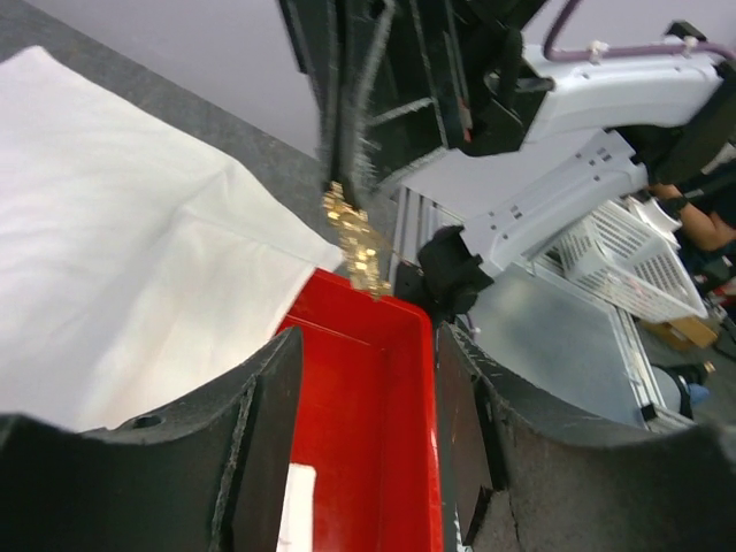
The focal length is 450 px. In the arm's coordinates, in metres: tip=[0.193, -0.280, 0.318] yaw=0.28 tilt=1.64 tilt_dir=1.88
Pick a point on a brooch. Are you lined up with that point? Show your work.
Brooch: pixel (354, 242)
Spot straight below the gripper: (199, 545)
Offset right in the image ≈ -0.015 m (as if seen from straight overhead; perspective puts the point's pixel right of the landing spot)
Offset up in the image ≈ 0.016 m
Image right, in the arm's axes = (cos(yaw), sin(yaw)) = (cos(0.28), sin(0.28)) = (0.961, 0.276)
Image up, in the arm's axes = (-sin(yaw), cos(yaw)) = (-0.276, 0.961)
Move = offset right × image right + offset up × image up = -0.015 × (0.961, 0.276) + 0.016 × (-0.276, 0.961) = (-0.019, 0.011) m
Target = tip + move = (0.193, -0.280) + (-0.019, 0.011) = (0.174, -0.269) m
Length of the move = √((-0.019)² + 0.011²) = 0.022 m
Lined up (within 0.02 m)? 0.022 ≥ 0.02, so no
